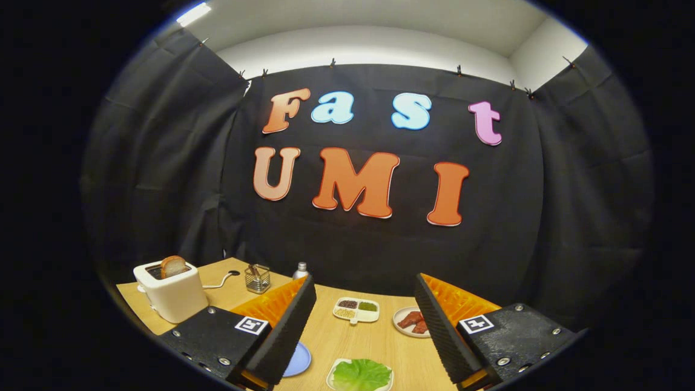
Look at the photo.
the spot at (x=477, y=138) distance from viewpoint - 31.5 inches
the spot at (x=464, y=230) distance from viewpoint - 29.9 inches
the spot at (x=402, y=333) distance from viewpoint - 17.2 inches
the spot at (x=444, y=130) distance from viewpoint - 33.1 inches
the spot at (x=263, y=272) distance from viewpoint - 27.1 inches
